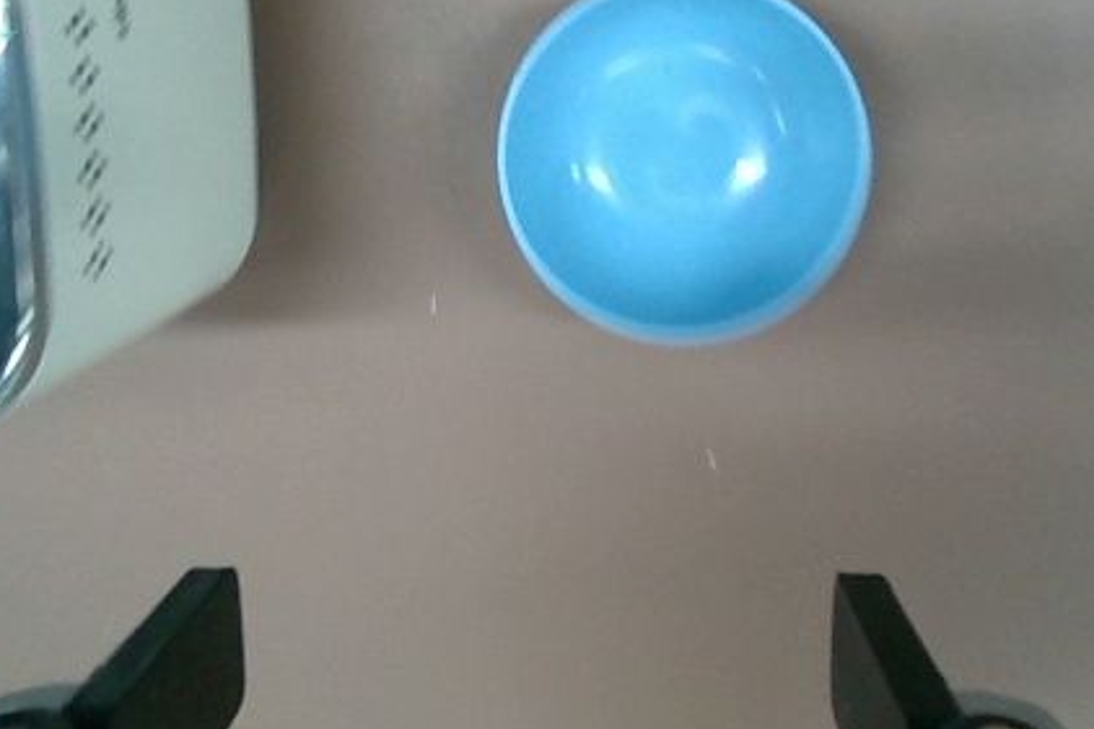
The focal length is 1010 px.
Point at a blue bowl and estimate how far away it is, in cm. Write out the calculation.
Pixel: (685, 149)
Edges: (499, 156), (869, 156)
Size in the image = 869 − 499 = 370 px
True size ≈ 13.9 cm
Distance = focal length × true size ÷ size in the image = 1010 × 13.9 ÷ 370 = 37.9 cm
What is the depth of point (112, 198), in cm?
29.1
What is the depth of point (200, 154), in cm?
34.9
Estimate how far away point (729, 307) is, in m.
0.396
